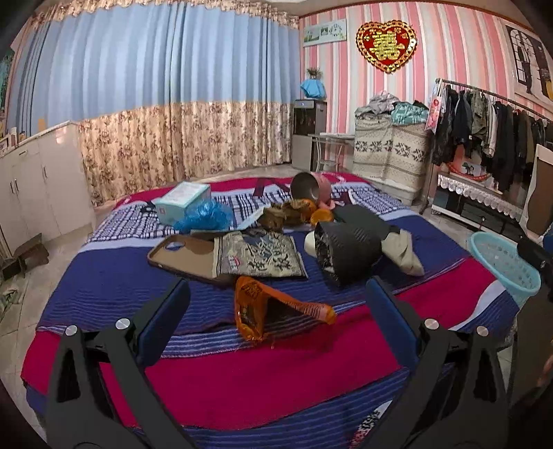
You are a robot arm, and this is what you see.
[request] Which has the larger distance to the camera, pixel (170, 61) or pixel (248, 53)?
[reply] Pixel (248, 53)
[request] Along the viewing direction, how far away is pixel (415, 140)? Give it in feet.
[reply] 5.2 ft
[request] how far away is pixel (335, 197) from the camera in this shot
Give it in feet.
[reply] 1.7 ft
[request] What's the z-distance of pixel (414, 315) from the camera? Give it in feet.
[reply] 0.2 ft
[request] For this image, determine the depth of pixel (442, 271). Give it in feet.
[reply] 0.8 ft
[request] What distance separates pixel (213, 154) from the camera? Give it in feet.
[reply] 8.1 ft
